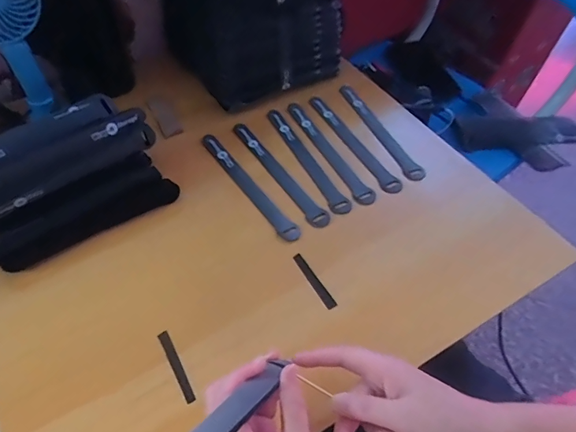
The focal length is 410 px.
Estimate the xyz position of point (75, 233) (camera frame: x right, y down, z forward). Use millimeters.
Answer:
(-247, 20, 463)

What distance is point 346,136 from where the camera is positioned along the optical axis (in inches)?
23.77

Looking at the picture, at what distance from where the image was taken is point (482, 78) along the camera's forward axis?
70.17 inches

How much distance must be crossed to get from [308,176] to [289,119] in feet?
0.386

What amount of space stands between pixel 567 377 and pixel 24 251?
4.007 feet

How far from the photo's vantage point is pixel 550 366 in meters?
1.073

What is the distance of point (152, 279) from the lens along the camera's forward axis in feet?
1.479

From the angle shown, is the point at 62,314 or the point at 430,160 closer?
the point at 62,314

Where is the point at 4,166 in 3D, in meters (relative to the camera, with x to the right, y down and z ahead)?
(-0.317, -0.055, 0.441)

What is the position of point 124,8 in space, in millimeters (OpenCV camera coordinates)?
(-276, -350, 678)

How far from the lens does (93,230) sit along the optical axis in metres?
0.472

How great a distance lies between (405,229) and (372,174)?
0.273ft

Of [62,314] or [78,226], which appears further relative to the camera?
[78,226]

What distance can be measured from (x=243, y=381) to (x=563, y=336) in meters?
1.154

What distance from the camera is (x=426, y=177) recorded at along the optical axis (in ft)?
1.893

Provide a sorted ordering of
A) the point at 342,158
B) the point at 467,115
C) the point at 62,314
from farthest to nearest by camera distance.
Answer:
the point at 467,115
the point at 342,158
the point at 62,314

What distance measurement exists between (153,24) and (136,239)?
424 millimetres

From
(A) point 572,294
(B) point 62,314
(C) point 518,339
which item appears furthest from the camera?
(A) point 572,294

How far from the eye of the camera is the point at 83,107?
49.8 cm

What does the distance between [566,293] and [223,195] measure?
1.148m

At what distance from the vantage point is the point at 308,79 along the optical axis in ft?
2.185

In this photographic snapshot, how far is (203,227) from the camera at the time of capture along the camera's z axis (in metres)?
0.477

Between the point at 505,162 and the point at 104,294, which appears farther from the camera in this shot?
the point at 505,162
